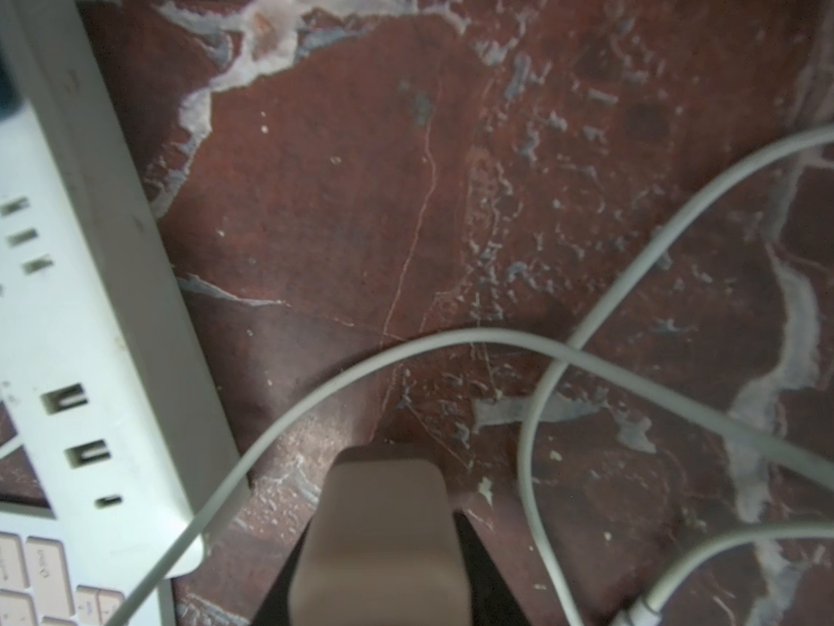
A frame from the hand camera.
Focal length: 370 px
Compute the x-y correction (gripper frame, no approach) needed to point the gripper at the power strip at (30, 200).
8 cm left; 7 cm up

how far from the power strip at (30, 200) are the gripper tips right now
11 cm

